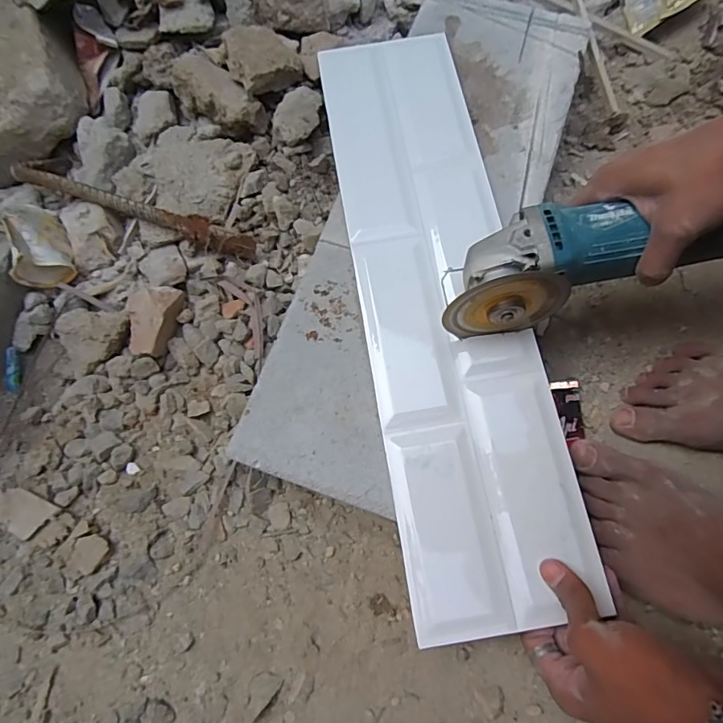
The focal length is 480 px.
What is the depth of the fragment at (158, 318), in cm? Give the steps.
Edges: (155, 287), (155, 358)
Actual span ≈ 7.8 cm
Apparent span = 358 - 287 = 71 px
Depth = focal length * actual span / apparent span = 480 * 7.8 / 71 = 52.7 cm
